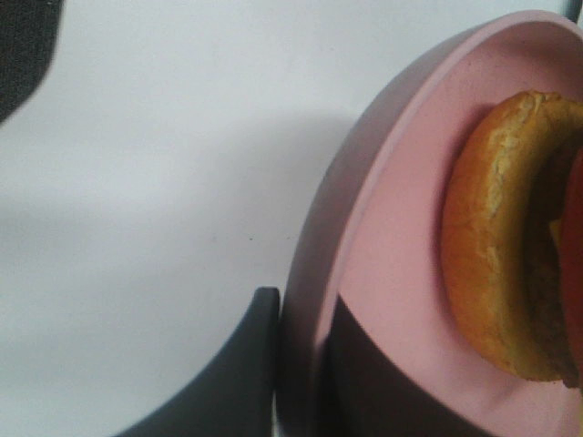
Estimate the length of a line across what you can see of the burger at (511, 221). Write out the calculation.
Physical size ≈ 8.8 cm
Edges: (511, 96), (511, 372)
Size in pixels = 372 − 96 = 276 px
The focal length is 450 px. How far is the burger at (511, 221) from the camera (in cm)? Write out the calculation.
Depth = focal length × physical size ÷ size in pixels = 450 × 8.8 ÷ 276 = 14.3 cm
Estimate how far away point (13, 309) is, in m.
0.209
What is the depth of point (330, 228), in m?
0.096
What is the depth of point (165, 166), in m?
0.231
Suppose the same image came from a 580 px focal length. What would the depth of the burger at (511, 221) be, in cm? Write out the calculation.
Depth = focal length × physical size ÷ size in pixels = 580 × 8.8 ÷ 276 = 18.5 cm
